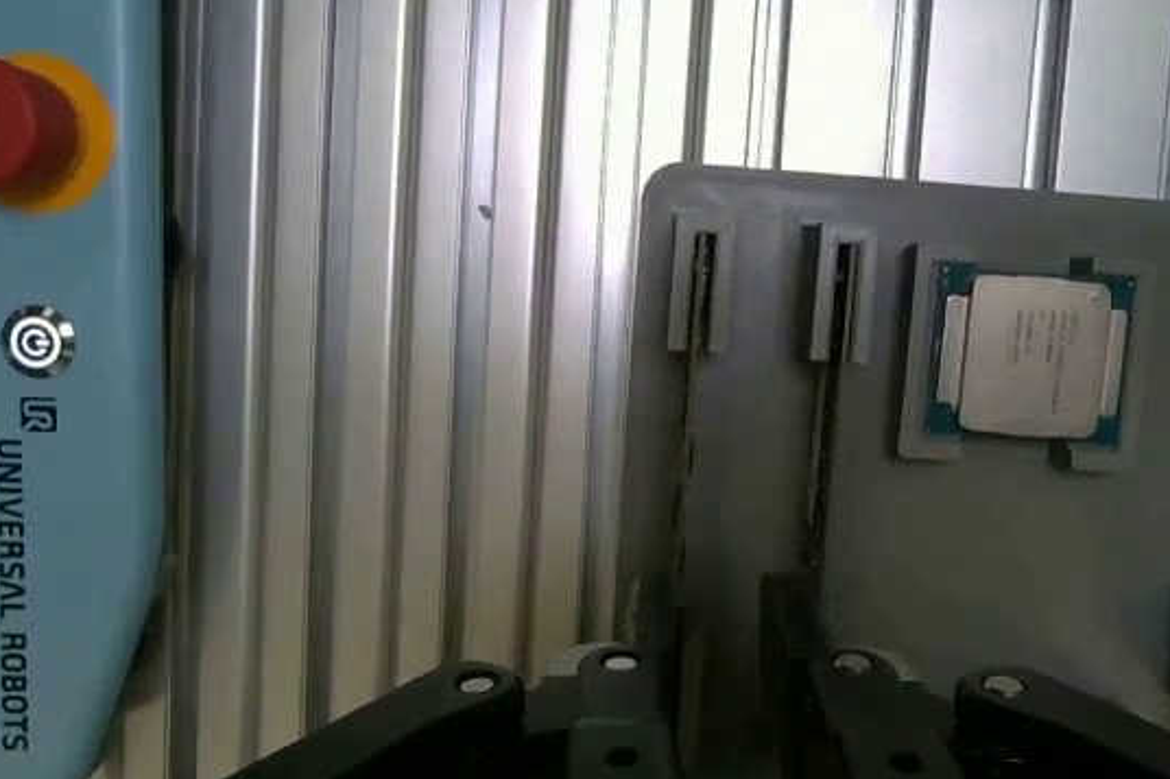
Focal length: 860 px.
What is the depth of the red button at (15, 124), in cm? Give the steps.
Real size ≈ 2.7 cm
Edges: (15, 66), (15, 190)
Apparent size = 190 − 66 = 124 px
Depth = focal length × real size ÷ apparent size = 860 × 2.7 ÷ 124 = 18.7 cm
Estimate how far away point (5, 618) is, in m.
0.211
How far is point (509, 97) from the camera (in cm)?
24.5
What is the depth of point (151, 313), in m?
0.211
